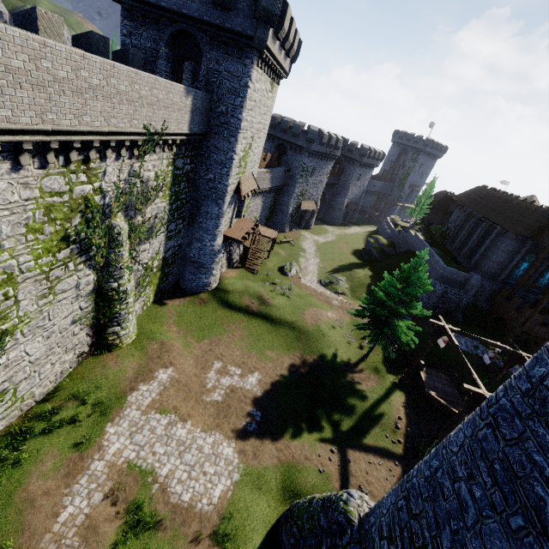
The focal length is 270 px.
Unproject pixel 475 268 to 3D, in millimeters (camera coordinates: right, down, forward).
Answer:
(25190, -806, 34375)

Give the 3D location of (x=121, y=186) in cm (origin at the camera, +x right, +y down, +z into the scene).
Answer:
(-824, -473, 1477)

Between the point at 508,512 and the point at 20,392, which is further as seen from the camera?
the point at 20,392

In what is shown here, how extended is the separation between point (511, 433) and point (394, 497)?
458cm

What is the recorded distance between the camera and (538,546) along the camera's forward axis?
4445 millimetres

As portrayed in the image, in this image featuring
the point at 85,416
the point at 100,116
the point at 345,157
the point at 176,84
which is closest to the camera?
the point at 100,116

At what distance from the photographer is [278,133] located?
148 feet

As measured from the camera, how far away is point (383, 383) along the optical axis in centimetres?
2280

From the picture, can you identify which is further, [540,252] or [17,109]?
[540,252]

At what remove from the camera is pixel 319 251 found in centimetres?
4684

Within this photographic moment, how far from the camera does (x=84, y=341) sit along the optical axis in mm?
16406

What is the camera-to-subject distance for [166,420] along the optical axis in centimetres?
1552

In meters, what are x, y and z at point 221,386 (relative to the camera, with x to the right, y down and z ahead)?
(-3.65, 7.75, 19.02)

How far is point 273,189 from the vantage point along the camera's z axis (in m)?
43.2

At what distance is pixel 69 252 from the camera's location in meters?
12.9

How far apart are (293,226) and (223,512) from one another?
4413 centimetres

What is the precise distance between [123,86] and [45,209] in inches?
244

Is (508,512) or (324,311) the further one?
(324,311)

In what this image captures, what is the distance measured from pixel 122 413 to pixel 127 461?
2520 millimetres

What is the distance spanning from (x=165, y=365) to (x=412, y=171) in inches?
3178

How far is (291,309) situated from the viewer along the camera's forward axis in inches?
1113

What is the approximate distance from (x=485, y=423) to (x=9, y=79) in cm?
1537

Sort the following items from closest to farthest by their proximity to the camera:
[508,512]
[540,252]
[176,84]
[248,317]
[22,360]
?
[508,512], [22,360], [176,84], [248,317], [540,252]
